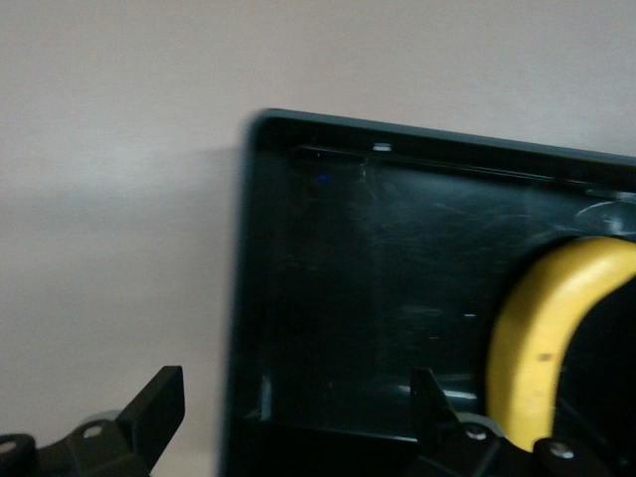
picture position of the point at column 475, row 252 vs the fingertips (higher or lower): higher
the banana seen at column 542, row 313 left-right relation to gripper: right
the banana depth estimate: 249 millimetres
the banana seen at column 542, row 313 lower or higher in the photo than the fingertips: higher
